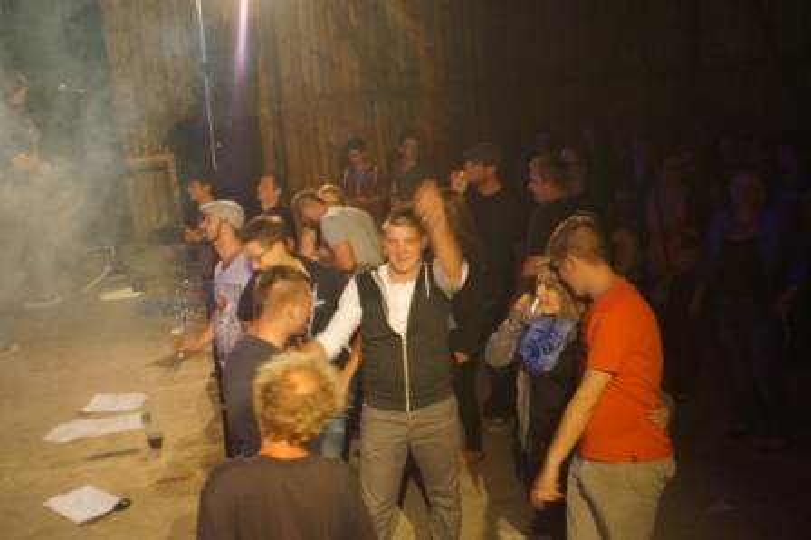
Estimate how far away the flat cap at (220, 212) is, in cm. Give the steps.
Endpoints: (199, 205), (243, 225)
Physical span ≈ 24.6 cm
Apparent span = √((243 - 199)² + (225 - 205)²) = 48 px
Focal length ≈ 950 px
Distance from the camera = focal length · physical span / apparent span = 950 · 24.6 / 48 = 486.9 cm
